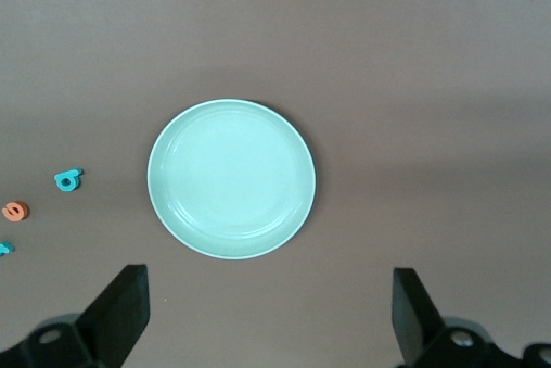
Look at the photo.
lateral correction for the green plate seen at column 230, row 178	left
the green plate seen at column 230, row 178 along-axis distance ahead of gripper (millimetres)	349
